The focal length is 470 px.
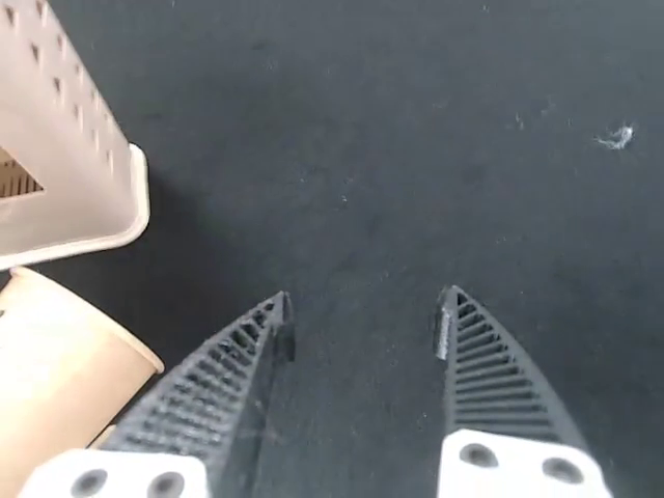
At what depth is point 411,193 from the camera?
0.868ft

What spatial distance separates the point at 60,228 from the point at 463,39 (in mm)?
268

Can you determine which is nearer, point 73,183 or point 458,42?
point 73,183

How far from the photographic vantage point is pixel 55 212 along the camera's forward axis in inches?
8.68

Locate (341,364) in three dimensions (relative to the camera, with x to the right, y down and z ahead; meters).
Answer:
(0.008, 0.058, 0.225)

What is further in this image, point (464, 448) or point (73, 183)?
point (73, 183)

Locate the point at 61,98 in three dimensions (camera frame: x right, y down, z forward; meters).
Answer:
(-0.098, -0.054, 0.176)

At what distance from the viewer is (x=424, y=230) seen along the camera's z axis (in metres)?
0.254

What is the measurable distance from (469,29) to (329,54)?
95 mm

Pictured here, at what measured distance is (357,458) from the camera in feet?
0.679

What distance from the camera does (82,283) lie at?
0.250m

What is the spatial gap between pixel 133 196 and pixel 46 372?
0.108 metres

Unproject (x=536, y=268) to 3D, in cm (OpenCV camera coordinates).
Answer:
(10.8, 1.3, 24.1)

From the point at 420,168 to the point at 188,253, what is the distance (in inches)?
5.47

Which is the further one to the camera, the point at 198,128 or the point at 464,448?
the point at 198,128

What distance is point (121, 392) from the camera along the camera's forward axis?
19.7 cm

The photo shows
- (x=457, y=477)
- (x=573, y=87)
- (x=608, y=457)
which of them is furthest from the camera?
(x=573, y=87)

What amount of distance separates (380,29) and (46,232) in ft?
0.788

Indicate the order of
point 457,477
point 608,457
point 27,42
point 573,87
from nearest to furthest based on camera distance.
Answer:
point 457,477 → point 27,42 → point 608,457 → point 573,87

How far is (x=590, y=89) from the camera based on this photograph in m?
0.290

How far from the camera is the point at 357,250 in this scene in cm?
25.1

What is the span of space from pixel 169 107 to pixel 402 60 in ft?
0.500

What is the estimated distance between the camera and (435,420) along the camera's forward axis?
0.213 metres
